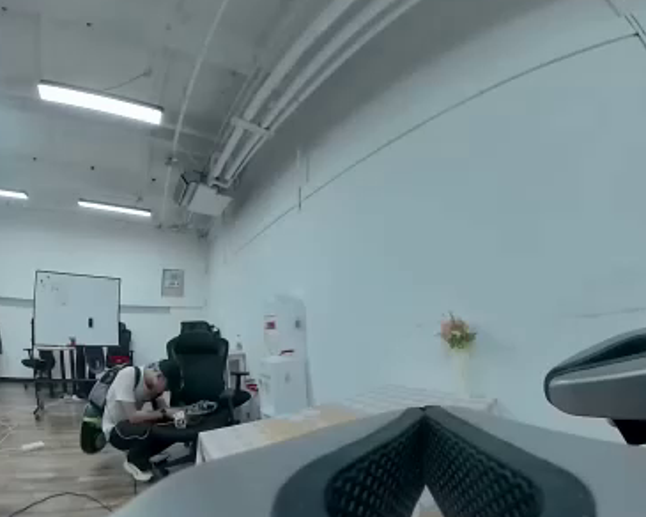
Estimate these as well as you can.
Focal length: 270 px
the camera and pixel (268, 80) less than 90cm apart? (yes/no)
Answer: no
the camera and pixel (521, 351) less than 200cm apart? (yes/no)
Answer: yes
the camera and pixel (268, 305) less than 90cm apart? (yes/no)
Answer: no
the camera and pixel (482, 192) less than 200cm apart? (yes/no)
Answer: yes
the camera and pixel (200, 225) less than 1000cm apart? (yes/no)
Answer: yes
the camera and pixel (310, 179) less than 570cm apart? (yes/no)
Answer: yes
